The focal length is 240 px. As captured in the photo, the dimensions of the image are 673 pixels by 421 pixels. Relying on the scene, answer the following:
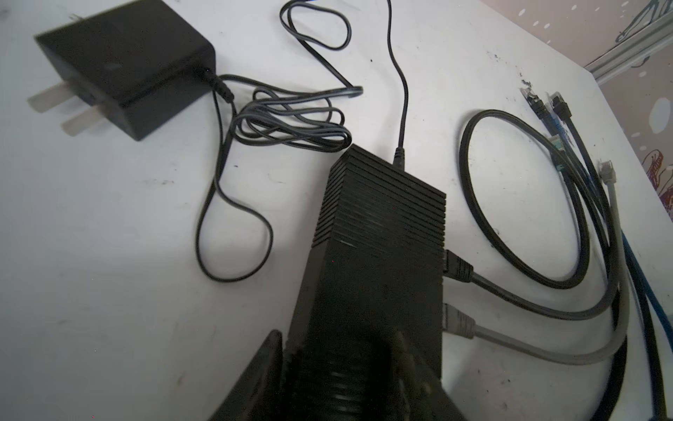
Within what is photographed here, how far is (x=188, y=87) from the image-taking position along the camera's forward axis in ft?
0.36

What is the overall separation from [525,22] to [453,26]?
30.2 centimetres

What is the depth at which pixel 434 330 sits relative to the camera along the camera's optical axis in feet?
0.35

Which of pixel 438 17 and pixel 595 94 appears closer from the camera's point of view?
pixel 438 17

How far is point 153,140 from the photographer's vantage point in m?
0.11

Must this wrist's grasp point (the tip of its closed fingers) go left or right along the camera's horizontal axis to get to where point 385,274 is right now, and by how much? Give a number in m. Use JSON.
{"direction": "right", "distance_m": 0.023}

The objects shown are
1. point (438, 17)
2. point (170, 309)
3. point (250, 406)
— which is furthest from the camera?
point (438, 17)

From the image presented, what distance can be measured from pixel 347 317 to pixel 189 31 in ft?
0.43

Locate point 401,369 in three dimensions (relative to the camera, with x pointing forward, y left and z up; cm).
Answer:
(7.8, -2.2, -5.1)

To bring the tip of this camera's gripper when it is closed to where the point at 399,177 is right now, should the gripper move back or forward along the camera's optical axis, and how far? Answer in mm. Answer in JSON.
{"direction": "forward", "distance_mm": 32}

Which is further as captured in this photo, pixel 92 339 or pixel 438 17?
pixel 438 17

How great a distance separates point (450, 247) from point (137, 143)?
0.19 m

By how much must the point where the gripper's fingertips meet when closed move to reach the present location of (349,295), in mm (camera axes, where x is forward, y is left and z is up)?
(3, -7, 16)

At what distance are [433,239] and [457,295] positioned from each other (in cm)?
5.8

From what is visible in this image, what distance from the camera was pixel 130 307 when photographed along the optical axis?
0.285 feet

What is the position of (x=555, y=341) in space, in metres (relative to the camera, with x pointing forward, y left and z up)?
(0.181, -0.169, -0.097)

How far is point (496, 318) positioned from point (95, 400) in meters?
0.21

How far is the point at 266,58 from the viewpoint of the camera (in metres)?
0.15

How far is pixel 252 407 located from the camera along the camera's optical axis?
0.204ft

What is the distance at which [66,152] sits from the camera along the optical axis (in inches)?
3.68

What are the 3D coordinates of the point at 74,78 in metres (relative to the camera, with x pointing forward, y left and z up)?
(0.086, 0.095, 0.043)

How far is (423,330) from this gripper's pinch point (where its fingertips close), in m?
0.04

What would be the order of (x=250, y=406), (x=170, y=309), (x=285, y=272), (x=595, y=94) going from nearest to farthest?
1. (x=250, y=406)
2. (x=170, y=309)
3. (x=285, y=272)
4. (x=595, y=94)

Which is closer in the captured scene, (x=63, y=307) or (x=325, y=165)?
(x=63, y=307)

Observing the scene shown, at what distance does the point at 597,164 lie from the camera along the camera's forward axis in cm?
34.8

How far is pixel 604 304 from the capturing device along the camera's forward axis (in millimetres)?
212

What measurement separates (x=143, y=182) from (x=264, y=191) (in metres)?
0.05
